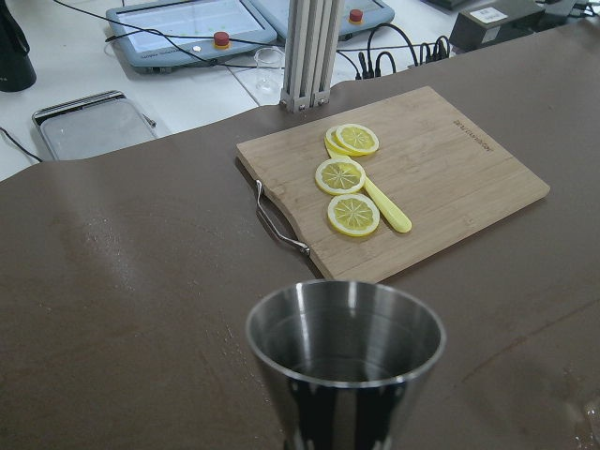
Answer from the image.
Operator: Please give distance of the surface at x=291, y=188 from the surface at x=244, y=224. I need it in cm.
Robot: About 6.8 cm.
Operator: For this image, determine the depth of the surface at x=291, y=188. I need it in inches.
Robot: About 19.8 in.
